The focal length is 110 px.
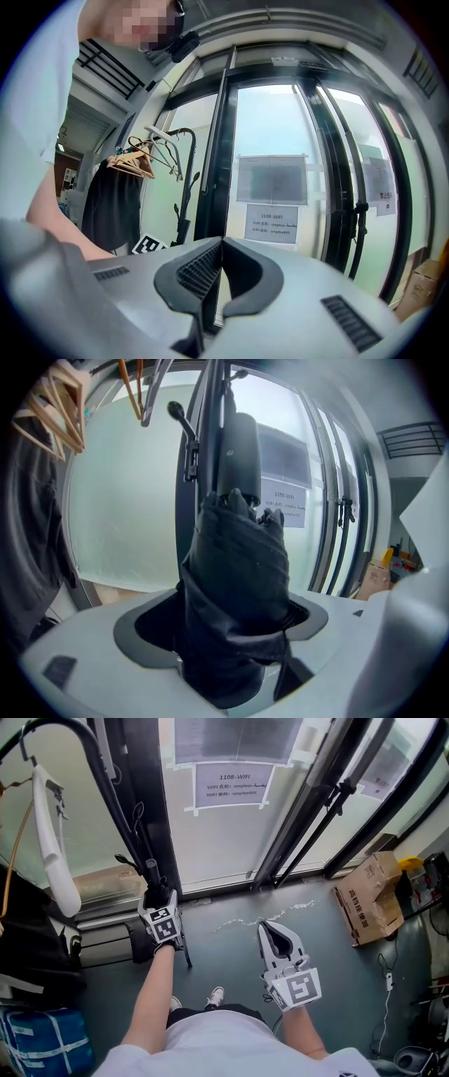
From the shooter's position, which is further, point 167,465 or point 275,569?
point 167,465

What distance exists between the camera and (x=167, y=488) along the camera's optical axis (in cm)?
33.6

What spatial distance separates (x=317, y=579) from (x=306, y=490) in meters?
0.576

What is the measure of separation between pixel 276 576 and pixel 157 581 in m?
0.503

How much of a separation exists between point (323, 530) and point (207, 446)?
0.740m

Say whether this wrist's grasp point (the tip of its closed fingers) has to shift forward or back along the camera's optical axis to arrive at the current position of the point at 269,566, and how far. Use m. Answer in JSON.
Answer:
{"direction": "back", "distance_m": 0.045}

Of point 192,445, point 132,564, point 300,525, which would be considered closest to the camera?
point 192,445

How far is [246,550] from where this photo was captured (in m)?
0.064

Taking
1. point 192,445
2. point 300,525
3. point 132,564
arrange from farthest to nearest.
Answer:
point 300,525
point 132,564
point 192,445

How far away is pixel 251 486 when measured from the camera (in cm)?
8.3

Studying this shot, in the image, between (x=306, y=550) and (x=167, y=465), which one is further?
(x=306, y=550)

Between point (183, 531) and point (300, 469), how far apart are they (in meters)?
0.617

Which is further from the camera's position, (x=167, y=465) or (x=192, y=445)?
(x=167, y=465)

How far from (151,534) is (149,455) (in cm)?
31.7

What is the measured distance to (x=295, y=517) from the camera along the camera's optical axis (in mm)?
457

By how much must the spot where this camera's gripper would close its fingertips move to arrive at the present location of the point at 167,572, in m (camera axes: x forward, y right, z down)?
(0.287, -0.247, 0.088)

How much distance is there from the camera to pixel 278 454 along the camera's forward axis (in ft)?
1.263

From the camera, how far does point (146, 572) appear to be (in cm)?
38.8

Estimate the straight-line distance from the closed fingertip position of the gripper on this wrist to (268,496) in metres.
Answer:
0.418

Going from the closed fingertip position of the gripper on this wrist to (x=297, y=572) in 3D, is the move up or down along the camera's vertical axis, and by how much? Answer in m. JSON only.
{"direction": "down", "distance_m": 0.149}

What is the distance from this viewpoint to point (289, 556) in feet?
1.619

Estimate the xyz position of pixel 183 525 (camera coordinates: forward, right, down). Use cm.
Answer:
(31.2, -12.8, -4.1)

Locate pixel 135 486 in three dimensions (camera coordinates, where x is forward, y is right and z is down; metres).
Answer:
(0.318, -0.354, -0.207)

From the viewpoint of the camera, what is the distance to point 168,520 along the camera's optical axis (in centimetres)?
35.7

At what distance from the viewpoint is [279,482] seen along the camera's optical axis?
0.410m

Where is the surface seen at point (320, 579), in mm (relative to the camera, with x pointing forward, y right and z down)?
(545, 643, 277)

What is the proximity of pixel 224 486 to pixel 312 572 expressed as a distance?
806 millimetres
